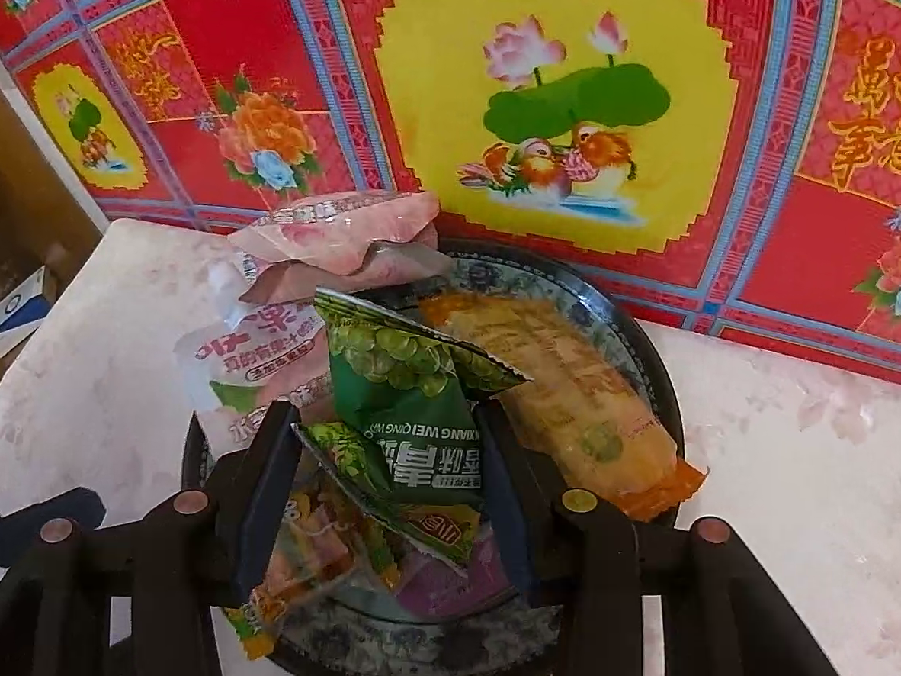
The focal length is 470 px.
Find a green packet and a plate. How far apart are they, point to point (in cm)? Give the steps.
Green packet: pixel (408, 383), depth ≈ 10.4 cm
Plate: pixel (352, 645), depth ≈ 11.3 cm
Offset across the image ≈ 8.9 cm
Depth offset = 11.3 - 10.4 = 0.9 cm
Distance = sqrt(offset across the image^2 + depth offset^2) = sqrt(8.9^2 + 0.9^2) = 8.9 cm
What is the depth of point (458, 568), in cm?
10.3
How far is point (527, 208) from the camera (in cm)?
16.7
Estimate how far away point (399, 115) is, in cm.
15.8
